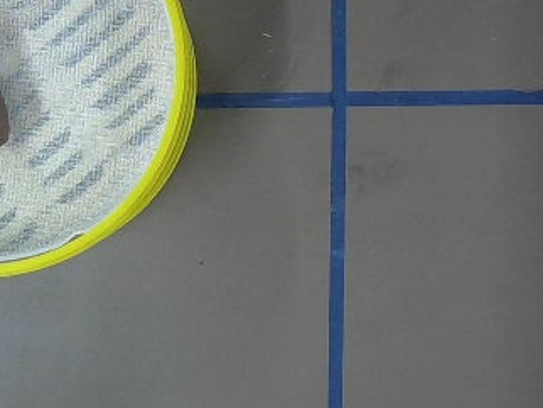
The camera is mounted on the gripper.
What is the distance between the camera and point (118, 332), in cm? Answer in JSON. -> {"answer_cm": 52.6}
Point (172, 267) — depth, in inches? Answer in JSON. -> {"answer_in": 20.6}
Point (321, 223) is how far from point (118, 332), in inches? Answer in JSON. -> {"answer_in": 6.1}
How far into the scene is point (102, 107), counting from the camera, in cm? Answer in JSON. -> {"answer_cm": 42.3}
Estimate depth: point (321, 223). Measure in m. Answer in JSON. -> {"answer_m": 0.526}
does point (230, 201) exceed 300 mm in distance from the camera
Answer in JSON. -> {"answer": true}
